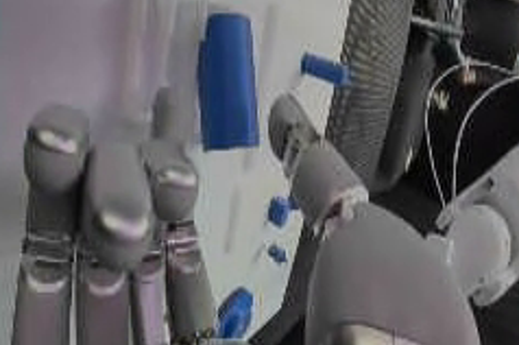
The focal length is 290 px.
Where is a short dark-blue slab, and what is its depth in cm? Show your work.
Location: (227, 79)
Edges: (200, 82), (255, 79)
Apparent size = √((255 − 200)² + (82 − 79)²) = 55 px
Real size ≈ 2.9 cm
Distance = focal length × real size / apparent size = 290 × 2.9 / 55 = 15.3 cm
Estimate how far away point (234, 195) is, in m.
0.244
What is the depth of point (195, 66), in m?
0.161
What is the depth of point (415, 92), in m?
1.155
